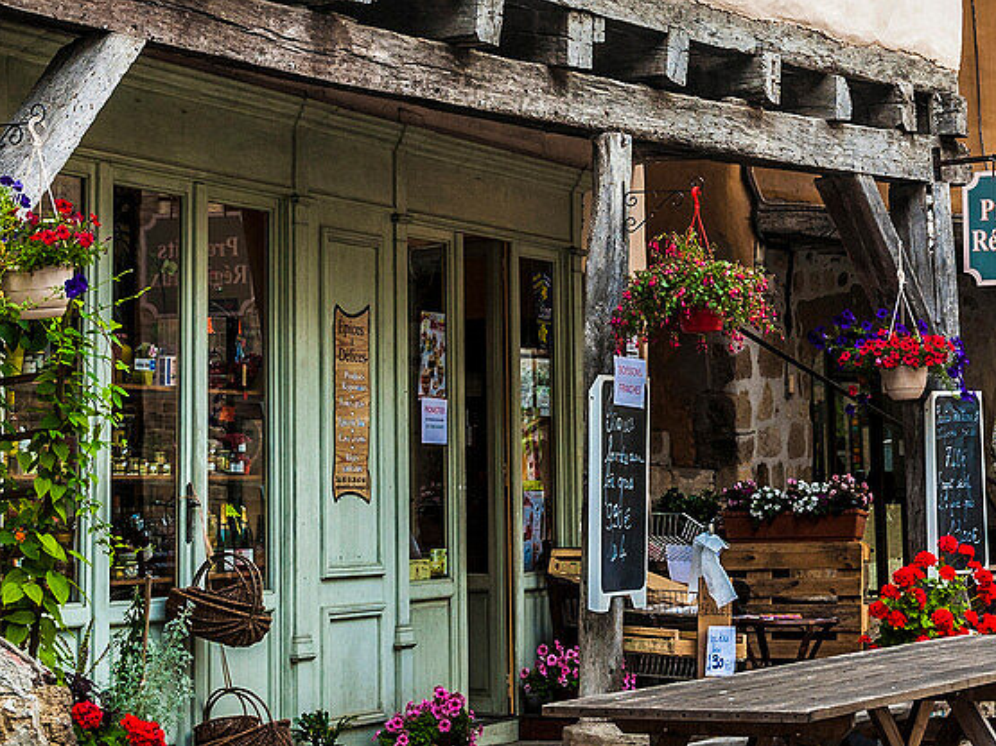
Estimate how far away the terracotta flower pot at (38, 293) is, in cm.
623.0
